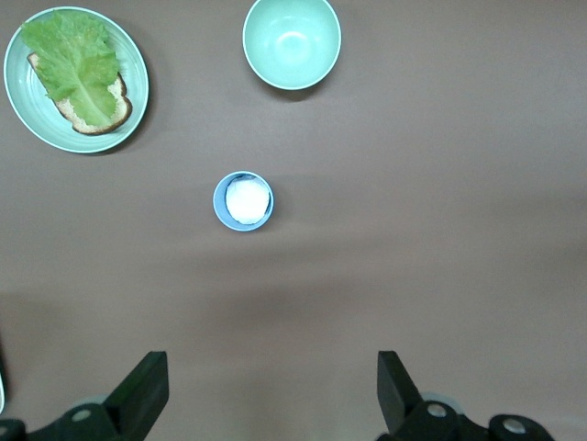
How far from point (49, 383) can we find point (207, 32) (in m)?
0.64

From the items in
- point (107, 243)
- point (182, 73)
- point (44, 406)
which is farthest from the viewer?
point (44, 406)

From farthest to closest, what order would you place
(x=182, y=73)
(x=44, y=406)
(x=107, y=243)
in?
(x=44, y=406)
(x=107, y=243)
(x=182, y=73)

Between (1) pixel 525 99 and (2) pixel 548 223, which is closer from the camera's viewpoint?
(1) pixel 525 99

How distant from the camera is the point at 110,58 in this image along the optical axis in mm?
507

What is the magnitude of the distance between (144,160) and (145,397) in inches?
19.23

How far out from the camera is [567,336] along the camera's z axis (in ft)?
2.09

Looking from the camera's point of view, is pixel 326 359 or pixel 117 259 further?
pixel 326 359

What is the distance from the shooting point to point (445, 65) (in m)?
0.55

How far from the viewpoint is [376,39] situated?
1.765ft

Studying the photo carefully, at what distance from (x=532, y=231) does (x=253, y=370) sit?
0.54 metres

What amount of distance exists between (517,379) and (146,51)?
83.9cm

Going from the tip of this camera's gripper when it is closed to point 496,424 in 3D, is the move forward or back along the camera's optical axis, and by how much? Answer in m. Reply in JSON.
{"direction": "back", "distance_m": 0.068}

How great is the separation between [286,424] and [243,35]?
642 millimetres

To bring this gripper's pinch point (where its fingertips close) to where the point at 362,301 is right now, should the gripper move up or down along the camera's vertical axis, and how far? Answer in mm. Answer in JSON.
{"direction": "down", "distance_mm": 69}

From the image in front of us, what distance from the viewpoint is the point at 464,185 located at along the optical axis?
581 millimetres

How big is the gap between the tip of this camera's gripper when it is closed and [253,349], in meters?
0.48

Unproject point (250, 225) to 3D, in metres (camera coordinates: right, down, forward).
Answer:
(-0.070, 0.002, 0.545)

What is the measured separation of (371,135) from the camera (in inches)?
22.10

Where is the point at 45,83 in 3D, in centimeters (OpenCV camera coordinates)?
(-36.1, -20.3, 50.7)

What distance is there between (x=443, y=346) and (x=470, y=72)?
0.46 metres

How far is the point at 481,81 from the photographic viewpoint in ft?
1.82

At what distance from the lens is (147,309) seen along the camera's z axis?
59.2 cm

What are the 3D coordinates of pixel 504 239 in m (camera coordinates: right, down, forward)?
(0.354, 0.025, 0.600)

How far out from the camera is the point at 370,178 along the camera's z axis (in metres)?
0.57

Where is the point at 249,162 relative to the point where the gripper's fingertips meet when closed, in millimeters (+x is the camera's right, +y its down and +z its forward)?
(-63, -160, 396)

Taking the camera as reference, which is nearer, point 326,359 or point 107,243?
point 107,243
